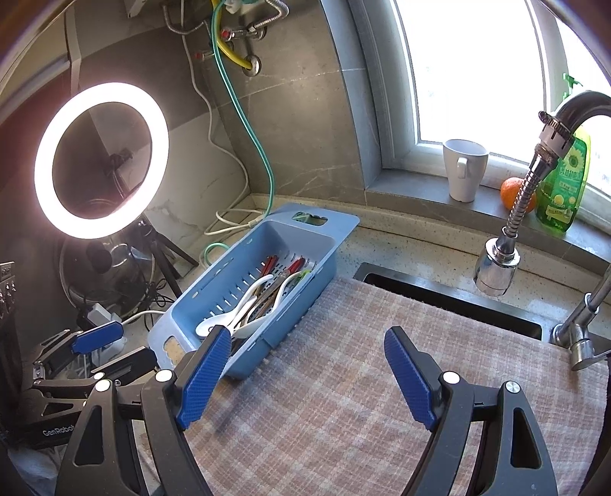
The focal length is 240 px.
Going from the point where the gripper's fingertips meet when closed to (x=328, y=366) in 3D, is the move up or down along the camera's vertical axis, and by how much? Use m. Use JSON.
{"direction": "down", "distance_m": 0.090}

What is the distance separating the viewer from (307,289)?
33.5cm

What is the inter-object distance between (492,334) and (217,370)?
31.6cm

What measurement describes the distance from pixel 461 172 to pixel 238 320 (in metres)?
0.422

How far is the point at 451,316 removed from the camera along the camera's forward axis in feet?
0.881

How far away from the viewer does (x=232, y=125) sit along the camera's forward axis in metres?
0.495

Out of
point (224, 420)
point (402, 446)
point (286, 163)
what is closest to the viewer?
point (402, 446)

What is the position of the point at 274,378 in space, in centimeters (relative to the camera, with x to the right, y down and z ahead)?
(-4.2, 14.6, 27.7)

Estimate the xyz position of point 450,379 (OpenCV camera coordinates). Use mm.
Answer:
(50, 41, 65)

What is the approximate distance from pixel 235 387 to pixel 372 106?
1.830 ft

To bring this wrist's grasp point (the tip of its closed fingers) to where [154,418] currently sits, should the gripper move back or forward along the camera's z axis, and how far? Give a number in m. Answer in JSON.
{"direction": "back", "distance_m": 0.081}

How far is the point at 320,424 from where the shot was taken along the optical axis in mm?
225

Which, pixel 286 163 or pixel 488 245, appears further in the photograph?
pixel 286 163

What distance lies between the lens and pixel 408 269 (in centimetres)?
38.9

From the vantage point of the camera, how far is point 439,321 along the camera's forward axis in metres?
0.272

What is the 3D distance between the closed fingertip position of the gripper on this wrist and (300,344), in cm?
18.9

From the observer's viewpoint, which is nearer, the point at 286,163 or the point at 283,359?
the point at 283,359

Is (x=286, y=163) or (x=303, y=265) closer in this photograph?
(x=303, y=265)

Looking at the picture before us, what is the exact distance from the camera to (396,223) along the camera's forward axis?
0.437 meters

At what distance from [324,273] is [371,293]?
7.7cm

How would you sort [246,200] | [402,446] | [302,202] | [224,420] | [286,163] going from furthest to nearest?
[246,200] > [302,202] > [286,163] > [224,420] > [402,446]

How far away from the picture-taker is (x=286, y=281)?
15.94 inches

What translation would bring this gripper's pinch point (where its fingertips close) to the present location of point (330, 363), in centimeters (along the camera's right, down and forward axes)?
(2.9, 8.7, 14.8)

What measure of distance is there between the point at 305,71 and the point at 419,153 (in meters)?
0.285

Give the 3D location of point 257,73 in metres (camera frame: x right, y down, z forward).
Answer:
(-0.099, -0.384, 0.349)

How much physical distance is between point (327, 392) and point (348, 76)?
1.554 feet

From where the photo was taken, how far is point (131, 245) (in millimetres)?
545
